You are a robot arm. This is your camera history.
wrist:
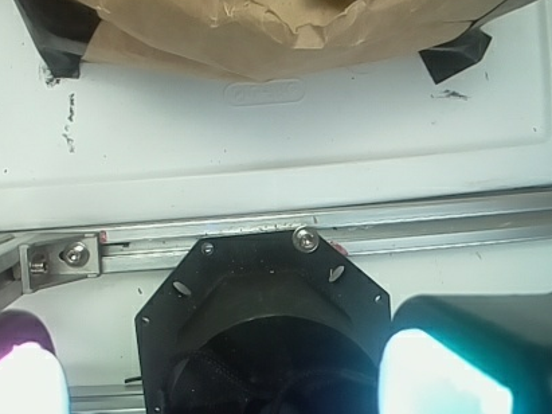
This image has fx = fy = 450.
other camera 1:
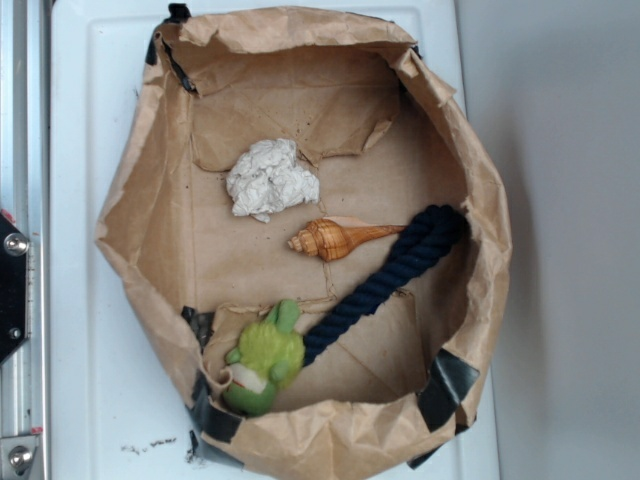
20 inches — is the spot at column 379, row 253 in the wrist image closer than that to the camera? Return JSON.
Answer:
{"estimate": true}
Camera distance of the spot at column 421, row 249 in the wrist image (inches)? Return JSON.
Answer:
{"estimate_in": 11.5}
